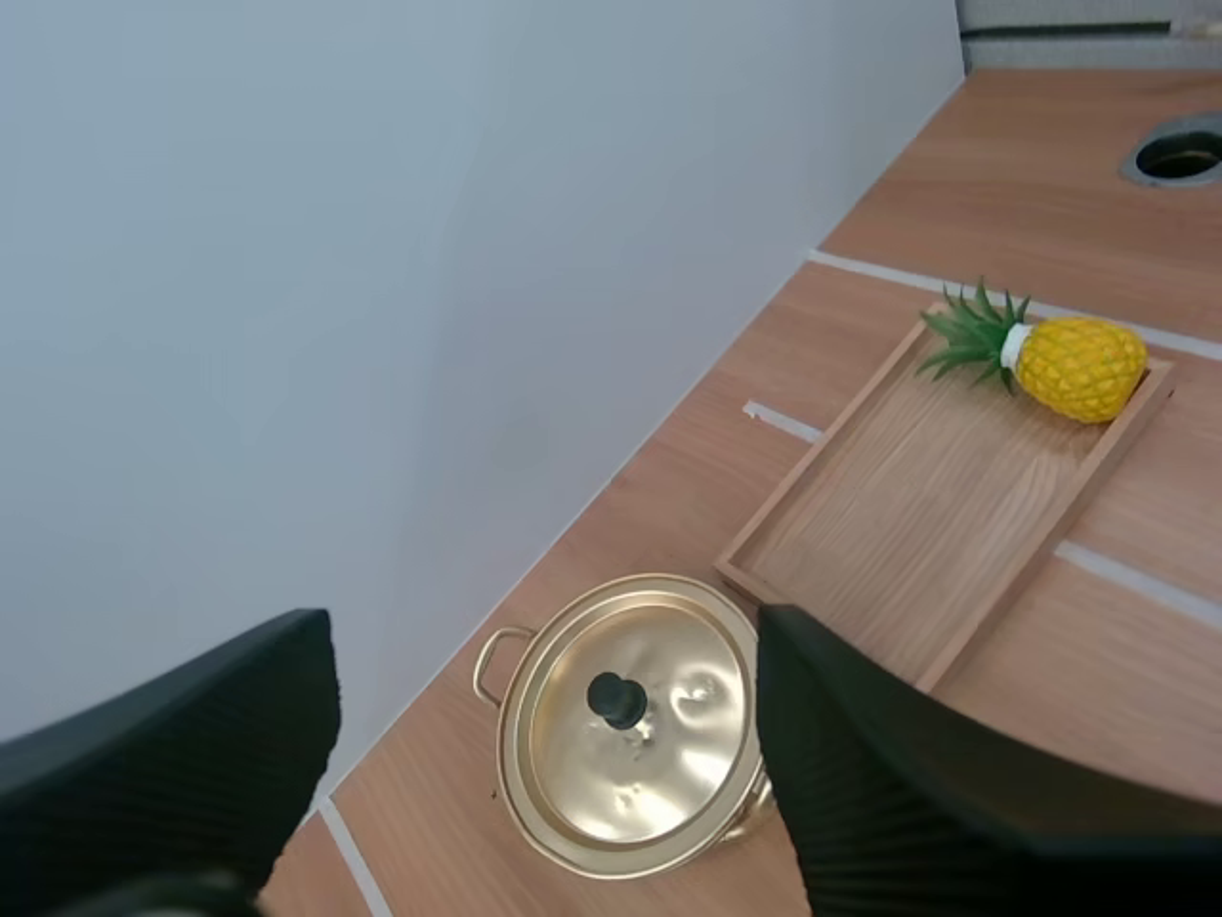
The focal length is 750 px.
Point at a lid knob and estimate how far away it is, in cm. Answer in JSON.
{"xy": [617, 698], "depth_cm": 39.1}
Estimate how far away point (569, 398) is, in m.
0.566
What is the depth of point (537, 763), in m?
0.426
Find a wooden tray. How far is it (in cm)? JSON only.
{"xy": [923, 511], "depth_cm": 47.6}
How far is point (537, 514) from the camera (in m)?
0.592
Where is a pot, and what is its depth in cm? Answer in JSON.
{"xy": [631, 768], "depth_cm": 39.3}
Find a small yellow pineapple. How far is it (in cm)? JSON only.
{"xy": [1079, 367], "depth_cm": 42.7}
